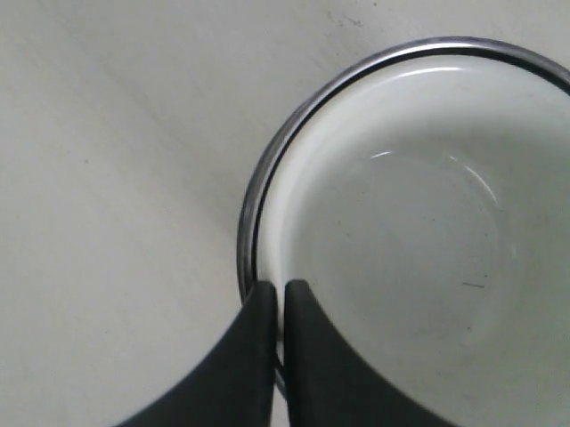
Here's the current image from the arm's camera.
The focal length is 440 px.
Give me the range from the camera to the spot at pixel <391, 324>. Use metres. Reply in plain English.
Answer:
I'd estimate 0.189m.
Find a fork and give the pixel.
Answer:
I can't spot any fork.
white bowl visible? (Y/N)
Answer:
Y.
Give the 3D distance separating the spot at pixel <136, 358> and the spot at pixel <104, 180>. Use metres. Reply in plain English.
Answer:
Around 0.081m, point to point.
